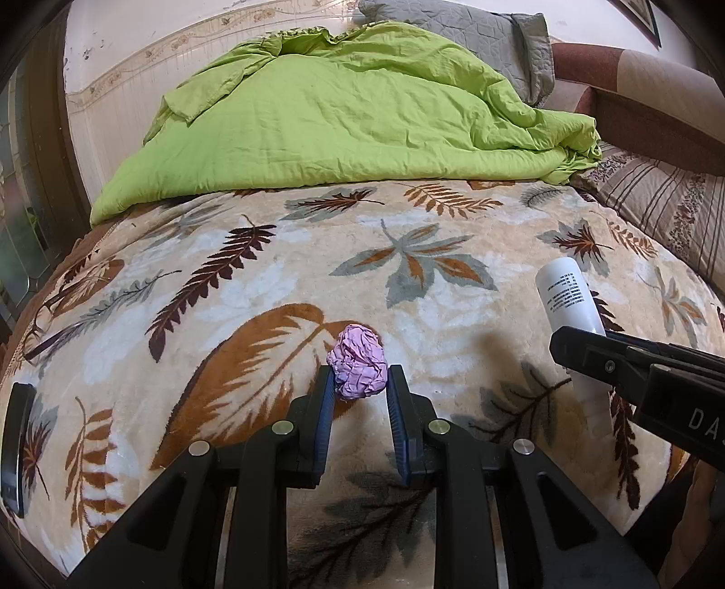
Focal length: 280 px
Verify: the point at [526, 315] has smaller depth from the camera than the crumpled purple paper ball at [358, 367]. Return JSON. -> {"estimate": false}
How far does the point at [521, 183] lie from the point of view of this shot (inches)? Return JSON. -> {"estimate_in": 19.3}
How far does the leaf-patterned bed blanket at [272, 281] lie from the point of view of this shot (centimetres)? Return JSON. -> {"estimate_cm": 25.1}
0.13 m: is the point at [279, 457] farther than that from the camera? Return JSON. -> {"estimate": false}
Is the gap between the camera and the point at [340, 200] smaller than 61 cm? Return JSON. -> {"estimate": true}
